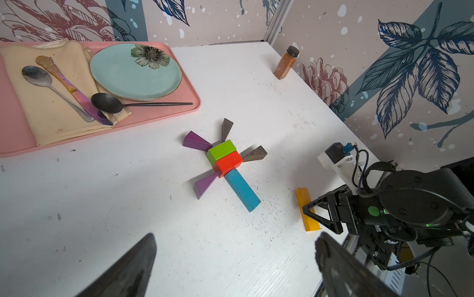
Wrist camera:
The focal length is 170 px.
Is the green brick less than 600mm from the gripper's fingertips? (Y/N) Y
